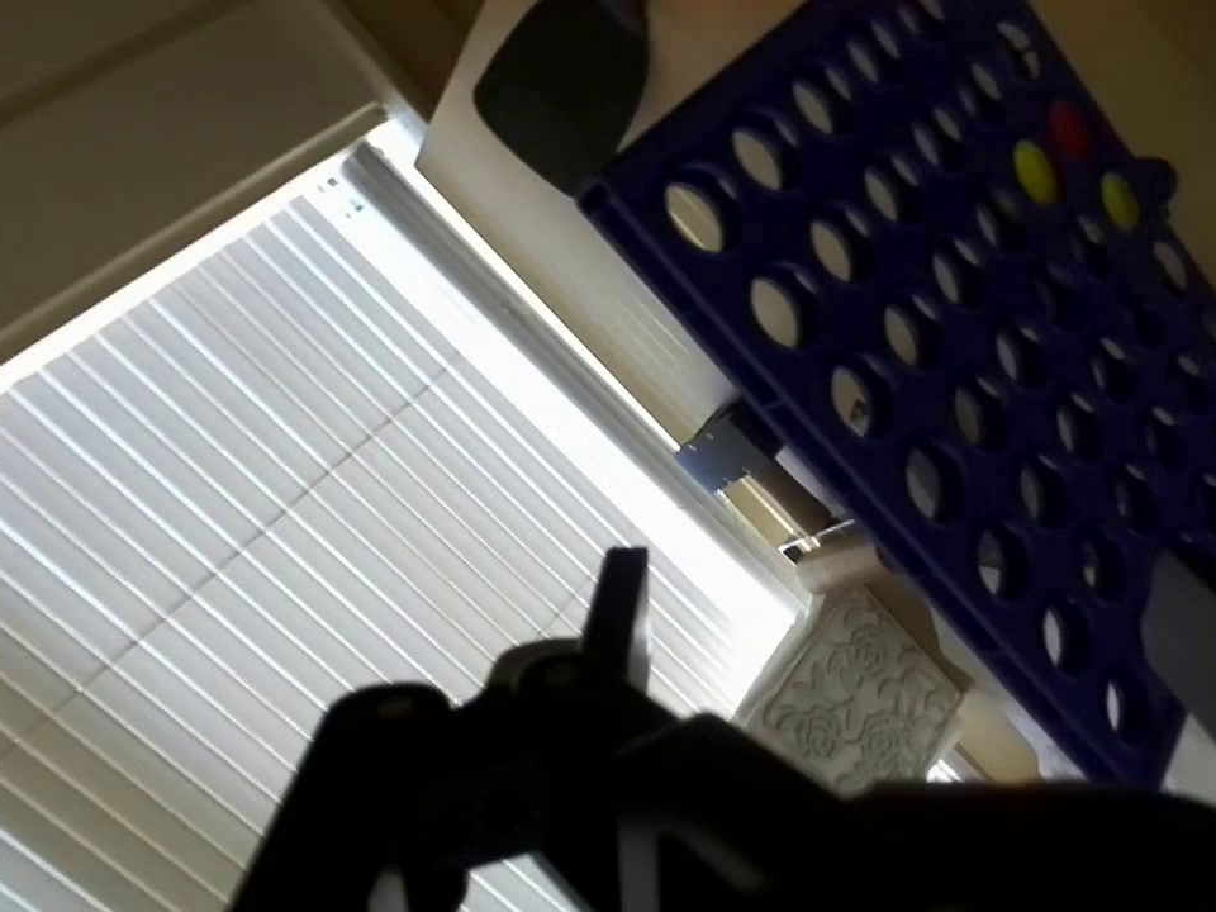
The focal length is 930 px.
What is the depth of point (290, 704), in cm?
65.2
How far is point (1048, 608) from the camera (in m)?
0.286
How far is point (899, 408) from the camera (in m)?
0.271
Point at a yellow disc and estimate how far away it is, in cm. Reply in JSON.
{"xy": [1034, 172], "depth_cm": 33.0}
